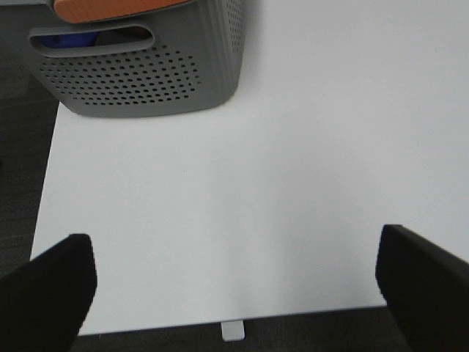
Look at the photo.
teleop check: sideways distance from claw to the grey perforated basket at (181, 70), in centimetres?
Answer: left 5.1 centimetres
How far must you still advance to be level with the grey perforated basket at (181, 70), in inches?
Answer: 11.6 inches
